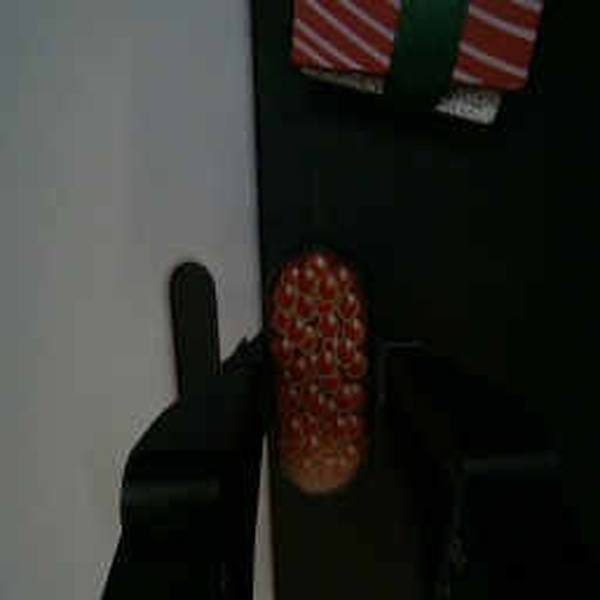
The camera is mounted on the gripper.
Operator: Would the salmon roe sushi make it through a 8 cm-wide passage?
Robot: yes
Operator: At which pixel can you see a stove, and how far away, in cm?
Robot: not found
